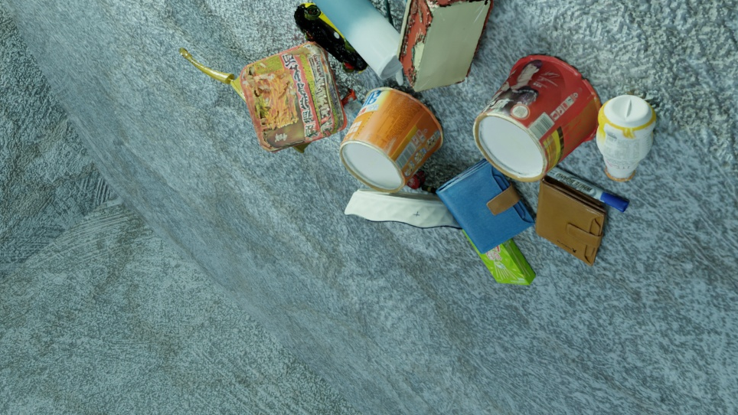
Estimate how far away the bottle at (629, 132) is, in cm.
82.5
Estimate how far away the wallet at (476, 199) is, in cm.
109.9
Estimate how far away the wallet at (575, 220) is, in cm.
102.6
